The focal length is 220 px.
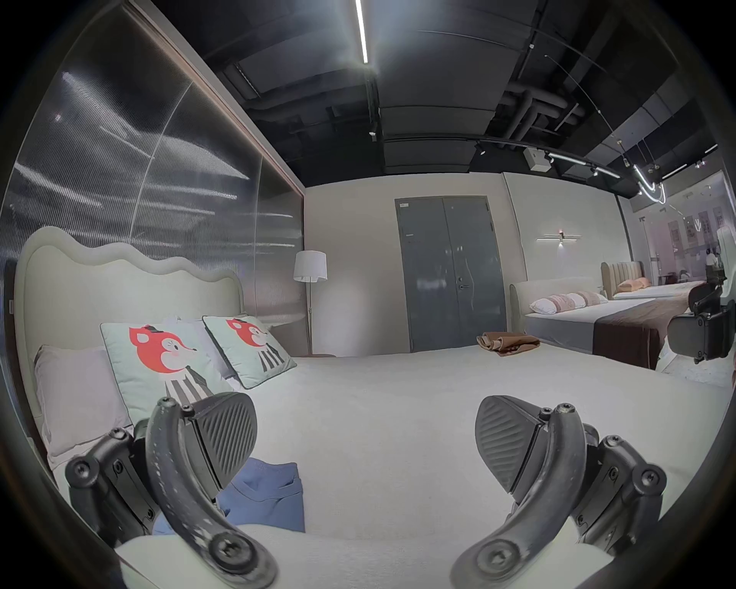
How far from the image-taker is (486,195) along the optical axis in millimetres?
2856

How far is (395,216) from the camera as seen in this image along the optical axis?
2981 millimetres

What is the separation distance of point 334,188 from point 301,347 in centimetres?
238.7

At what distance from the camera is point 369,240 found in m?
2.997

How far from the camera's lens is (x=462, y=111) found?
168.0 centimetres

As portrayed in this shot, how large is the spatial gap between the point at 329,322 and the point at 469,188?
2904mm

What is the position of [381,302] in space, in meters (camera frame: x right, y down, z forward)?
(0.175, 0.113, 2.926)

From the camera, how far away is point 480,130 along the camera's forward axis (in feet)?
6.429

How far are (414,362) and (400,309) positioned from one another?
1.854 metres

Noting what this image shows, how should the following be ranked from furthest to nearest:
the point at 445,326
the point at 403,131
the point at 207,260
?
the point at 445,326 → the point at 403,131 → the point at 207,260

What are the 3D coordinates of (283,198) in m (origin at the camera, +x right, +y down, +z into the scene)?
(-1.095, -1.229, 2.503)

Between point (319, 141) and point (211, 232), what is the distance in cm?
290.3

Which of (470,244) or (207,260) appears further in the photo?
(470,244)

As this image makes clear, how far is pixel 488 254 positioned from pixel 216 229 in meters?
3.224

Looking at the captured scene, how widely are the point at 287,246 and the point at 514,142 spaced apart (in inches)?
132.28

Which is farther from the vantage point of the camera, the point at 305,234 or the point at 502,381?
the point at 305,234

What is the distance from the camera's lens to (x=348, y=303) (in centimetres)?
296.0

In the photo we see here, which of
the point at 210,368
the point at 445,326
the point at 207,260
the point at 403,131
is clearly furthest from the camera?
the point at 445,326

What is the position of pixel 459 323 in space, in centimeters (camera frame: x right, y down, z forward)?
(125.4, 40.2, 283.5)

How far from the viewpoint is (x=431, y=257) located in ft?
9.550

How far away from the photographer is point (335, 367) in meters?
1.110

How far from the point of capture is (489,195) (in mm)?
2850
